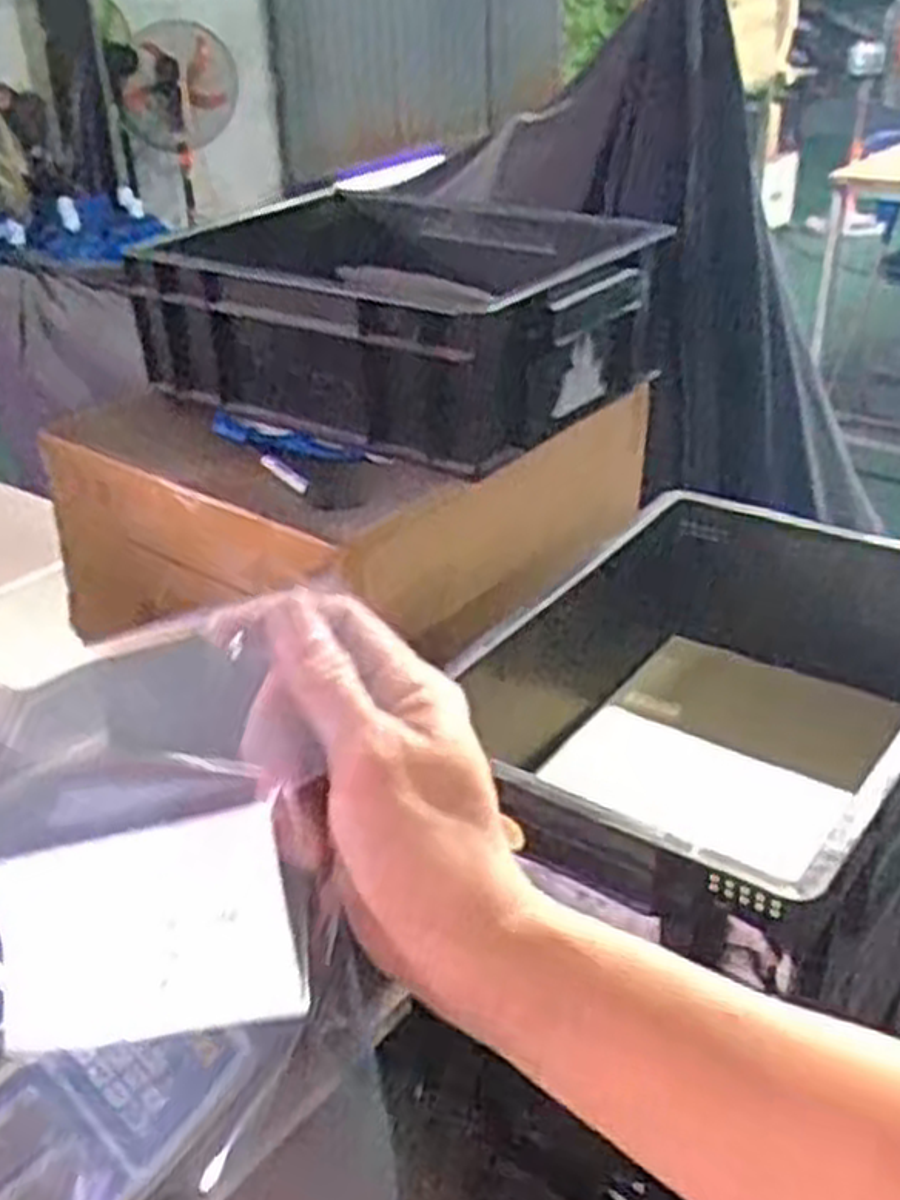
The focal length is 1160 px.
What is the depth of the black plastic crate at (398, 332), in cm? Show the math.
Edge pixels: (128, 294), (647, 363)
True span parallel to the image plane ≈ 39.9 cm
Span in pixels = √((647 − 128)² + (363 − 294)²) = 524 px
Depth = focal length × true span / span in pixels = 1160 × 39.9 / 524 = 88.3 cm
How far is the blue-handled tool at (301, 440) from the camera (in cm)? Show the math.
Edge pixels: (212, 419), (387, 461)
True span parallel to the image plane ≈ 13.2 cm
Span in pixels = √((387 − 212)² + (461 − 419)²) = 180 px
Depth = focal length × true span / span in pixels = 1160 × 13.2 / 180 = 85.1 cm
